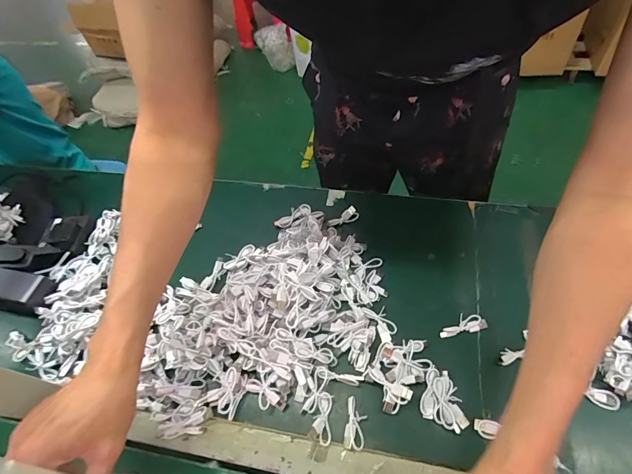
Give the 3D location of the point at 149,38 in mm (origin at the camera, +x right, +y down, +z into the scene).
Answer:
(-136, -164, 314)

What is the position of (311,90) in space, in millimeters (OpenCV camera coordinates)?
(-7, -270, 678)

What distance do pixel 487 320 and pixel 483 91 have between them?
1.148 ft

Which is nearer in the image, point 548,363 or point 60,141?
point 548,363

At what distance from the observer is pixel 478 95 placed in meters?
0.559

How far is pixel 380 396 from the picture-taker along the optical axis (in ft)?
1.525

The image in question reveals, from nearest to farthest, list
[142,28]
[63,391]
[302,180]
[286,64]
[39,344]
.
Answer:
[142,28]
[63,391]
[39,344]
[302,180]
[286,64]

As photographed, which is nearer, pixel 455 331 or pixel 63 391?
pixel 63 391

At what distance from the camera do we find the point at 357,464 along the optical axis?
0.426 meters

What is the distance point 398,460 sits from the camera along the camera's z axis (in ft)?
1.390

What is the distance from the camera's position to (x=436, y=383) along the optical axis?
17.83 inches

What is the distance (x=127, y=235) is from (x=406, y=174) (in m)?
0.546

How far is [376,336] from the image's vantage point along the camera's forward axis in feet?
1.640

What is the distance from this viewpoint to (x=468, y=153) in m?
0.598

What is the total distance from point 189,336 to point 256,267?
135mm

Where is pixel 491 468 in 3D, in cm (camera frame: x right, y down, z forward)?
(14.2, 18.7, 28.5)

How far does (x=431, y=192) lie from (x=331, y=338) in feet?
1.271

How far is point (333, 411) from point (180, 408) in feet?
0.648

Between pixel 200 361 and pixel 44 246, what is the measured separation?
1.218ft

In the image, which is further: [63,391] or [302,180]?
[302,180]

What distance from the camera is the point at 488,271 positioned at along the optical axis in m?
0.537

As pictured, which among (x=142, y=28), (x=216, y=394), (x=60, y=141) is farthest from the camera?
(x=60, y=141)

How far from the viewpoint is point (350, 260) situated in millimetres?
578
